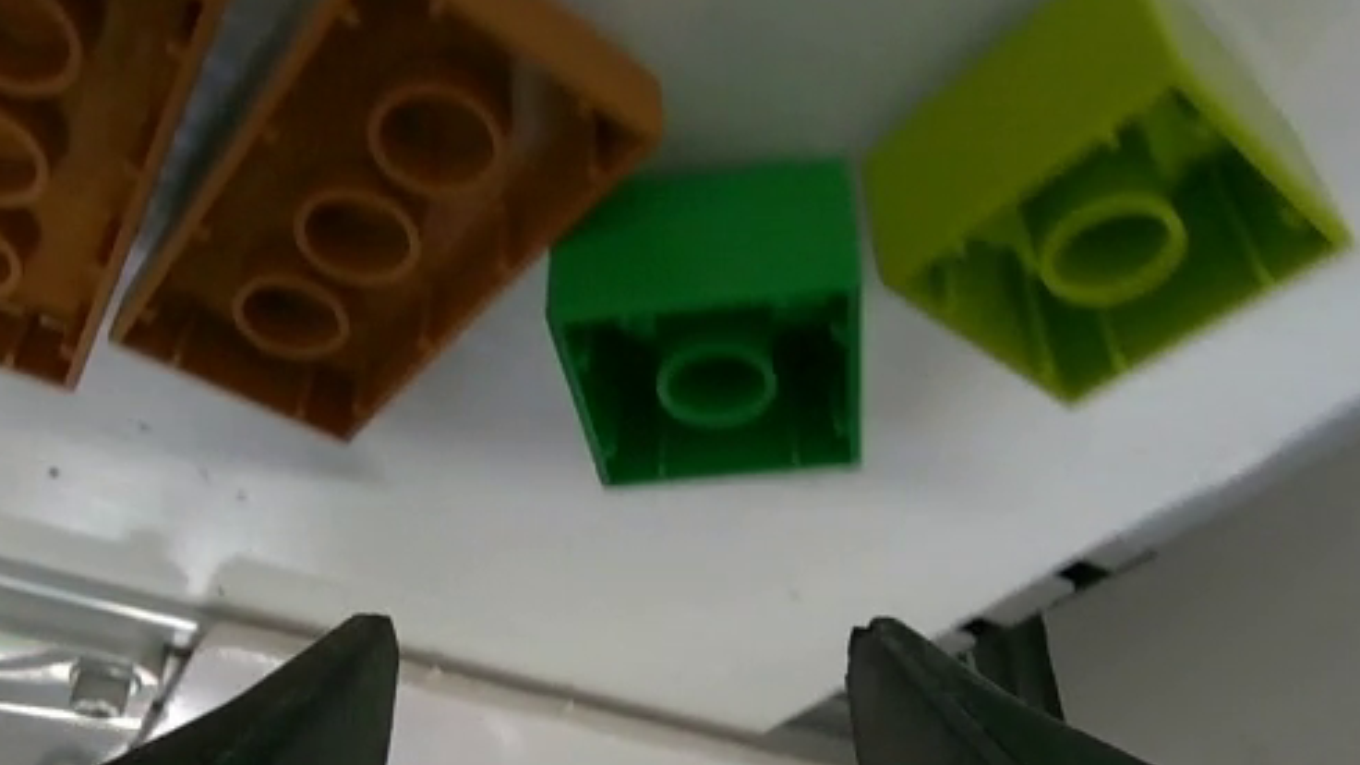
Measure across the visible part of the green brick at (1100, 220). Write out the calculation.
Actual size ≈ 3.4 cm
Edges: (978, 65), (1191, 335)
Size in pixels = √((1191 − 978)² + (335 − 65)²) = 344 px
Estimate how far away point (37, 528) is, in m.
0.183
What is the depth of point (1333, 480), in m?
0.223
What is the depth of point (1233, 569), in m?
0.238
